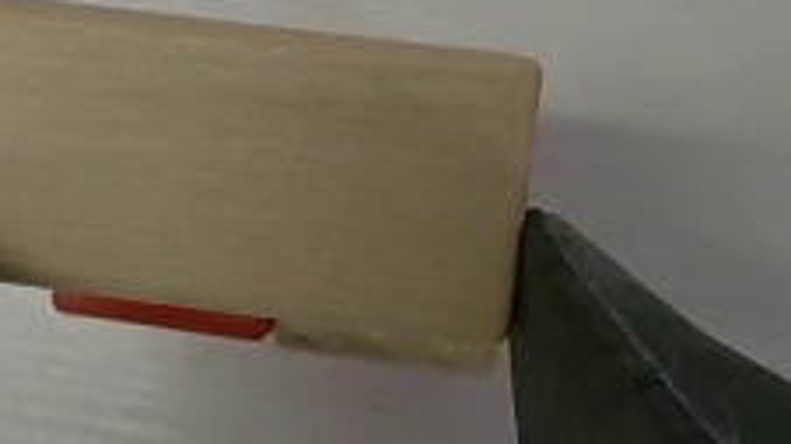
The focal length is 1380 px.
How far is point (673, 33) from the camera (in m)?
0.238
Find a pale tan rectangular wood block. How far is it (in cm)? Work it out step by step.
Location: (246, 173)
Edge pixels: (223, 312), (259, 24)
Size in pixels = √((259 - 223)² + (312 - 24)²) = 290 px
Real size ≈ 3.0 cm
Distance = focal length · real size / size in pixels = 1380 · 3.0 / 290 = 14.3 cm
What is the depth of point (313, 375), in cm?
23.7
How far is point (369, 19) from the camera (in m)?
0.243
